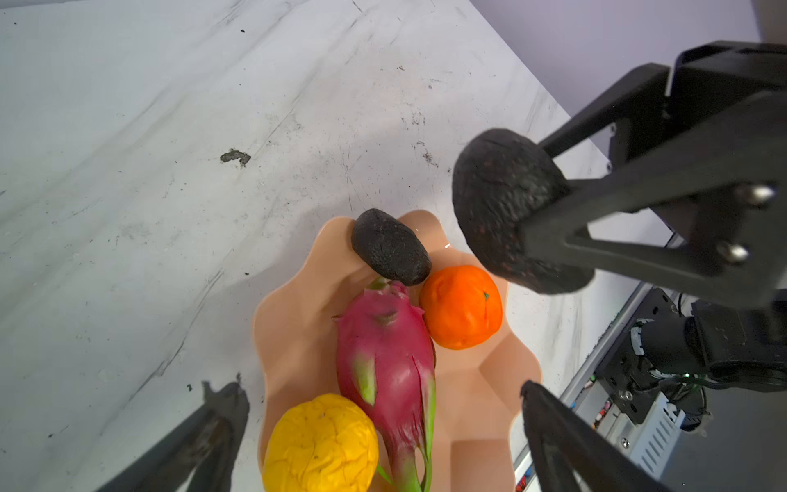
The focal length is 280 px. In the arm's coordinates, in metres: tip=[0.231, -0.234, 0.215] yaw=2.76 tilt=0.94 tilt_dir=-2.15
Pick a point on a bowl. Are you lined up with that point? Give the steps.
Bowl: at (298, 324)
Spot straight below the gripper: (343, 393)
Gap right in the picture ≈ -0.038 m
Gap up in the picture ≈ 0.052 m
Picture right, in the arm's axes = (cos(yaw), sin(yaw)) = (cos(2.76), sin(2.76)) = (-0.928, 0.372)
Picture up, in the arm's axes = (-sin(yaw), cos(yaw)) = (-0.372, -0.928)
Move = gap right · picture right + gap up · picture up = -0.038 · (-0.928, 0.372) + 0.052 · (-0.372, -0.928) = (0.016, -0.062) m
Target = tip + move = (0.231, -0.234) + (0.016, -0.062) = (0.247, -0.296) m
Distance to move = √(0.016² + (-0.062)²) = 0.064 m
Lined up (within 0.02 m)? 0.064 ≥ 0.02, so no
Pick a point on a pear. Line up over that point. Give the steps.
Pear: at (321, 443)
Spot straight below the gripper: (343, 393)
Gap right in the picture ≈ -0.015 m
Gap up in the picture ≈ -0.023 m
Picture right, in the arm's axes = (cos(yaw), sin(yaw)) = (cos(2.76), sin(2.76)) = (-0.928, 0.372)
Picture up, in the arm's axes = (-sin(yaw), cos(yaw)) = (-0.372, -0.928)
Move = gap right · picture right + gap up · picture up = -0.015 · (-0.928, 0.372) + (-0.023) · (-0.372, -0.928) = (0.022, 0.016) m
Target = tip + move = (0.231, -0.234) + (0.022, 0.016) = (0.253, -0.218) m
Distance to move = √(0.022² + 0.016²) = 0.027 m
Lined up before moving (within 0.02 m)? 0.027 ≥ 0.02, so no
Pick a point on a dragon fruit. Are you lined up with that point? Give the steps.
Dragon fruit: at (383, 354)
Spot straight below the gripper: (343, 393)
Gap right in the picture ≈ 0.027 m
Gap up in the picture ≈ 0.024 m
Picture right, in the arm's axes = (cos(yaw), sin(yaw)) = (cos(2.76), sin(2.76)) = (-0.928, 0.372)
Picture up, in the arm's axes = (-sin(yaw), cos(yaw)) = (-0.372, -0.928)
Move = gap right · picture right + gap up · picture up = 0.027 · (-0.928, 0.372) + 0.024 · (-0.372, -0.928) = (-0.034, -0.012) m
Target = tip + move = (0.231, -0.234) + (-0.034, -0.012) = (0.197, -0.246) m
Distance to move = √((-0.034)² + (-0.012)²) = 0.036 m
Lined up (within 0.02 m)? 0.036 ≥ 0.02, so no
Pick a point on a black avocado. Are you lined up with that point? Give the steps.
Black avocado: at (502, 204)
Spot straight below the gripper: (343, 393)
Gap right in the picture ≈ 0.046 m
Gap up in the picture ≈ 0.069 m
Picture right, in the arm's axes = (cos(yaw), sin(yaw)) = (cos(2.76), sin(2.76)) = (-0.928, 0.372)
Picture up, in the arm's axes = (-sin(yaw), cos(yaw)) = (-0.372, -0.928)
Move = gap right · picture right + gap up · picture up = 0.046 · (-0.928, 0.372) + 0.069 · (-0.372, -0.928) = (-0.068, -0.047) m
Target = tip + move = (0.231, -0.234) + (-0.068, -0.047) = (0.163, -0.281) m
Distance to move = √((-0.068)² + (-0.047)²) = 0.083 m
Lined up (within 0.02 m)? 0.083 ≥ 0.02, so no
